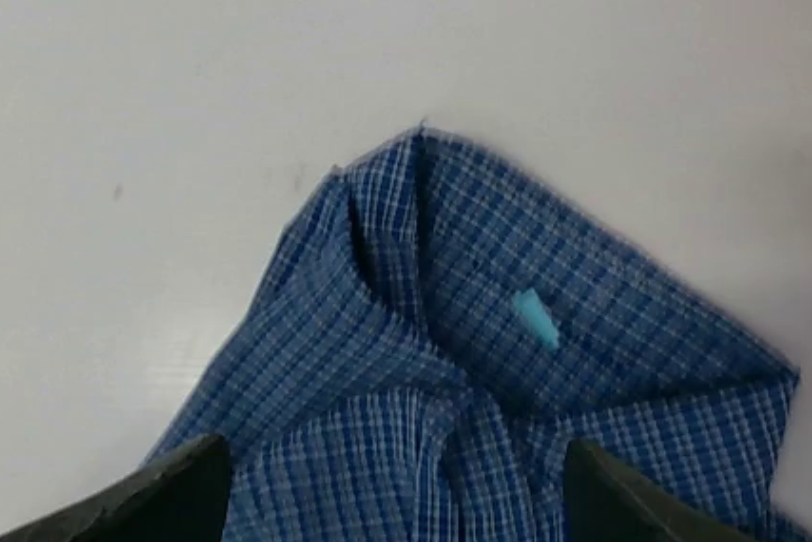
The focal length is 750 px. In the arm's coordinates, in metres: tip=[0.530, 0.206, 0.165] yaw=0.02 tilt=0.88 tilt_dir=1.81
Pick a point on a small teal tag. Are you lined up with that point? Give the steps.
Small teal tag: at (529, 309)
Going straight down, the gripper lands at: (484, 410)
Error right in the image ≈ 0.012 m
Error up in the image ≈ 0.036 m
Image right, in the arm's axes = (cos(yaw), sin(yaw)) = (cos(0.02), sin(0.02)) = (1.000, 0.020)
Image up, in the arm's axes = (-sin(yaw), cos(yaw)) = (-0.020, 1.000)
Move = error right × image right + error up × image up = 0.012 × (1.000, 0.020) + 0.036 × (-0.020, 1.000) = (0.011, 0.036) m
Target = tip + move = (0.530, 0.206) + (0.011, 0.036) = (0.541, 0.242) m
Distance to move = √(0.011² + 0.036²) = 0.038 m
Lined up (within 0.02 m)? 0.038 ≥ 0.02, so no
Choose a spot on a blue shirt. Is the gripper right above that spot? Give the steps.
Blue shirt: at (445, 326)
Going straight down, the gripper lands at: (484, 410)
Error right in the image ≈ -0.018 m
Error up in the image ≈ 0.029 m
Image right, in the arm's axes = (cos(yaw), sin(yaw)) = (cos(0.02), sin(0.02)) = (1.000, 0.020)
Image up, in the arm's axes = (-sin(yaw), cos(yaw)) = (-0.020, 1.000)
Move = error right × image right + error up × image up = -0.018 × (1.000, 0.020) + 0.029 × (-0.020, 1.000) = (-0.019, 0.029) m
Target = tip + move = (0.530, 0.206) + (-0.019, 0.029) = (0.511, 0.235) m
Distance to move = √((-0.019)² + 0.029²) = 0.035 m
Lined up (within 0.02 m)? 0.035 ≥ 0.02, so no
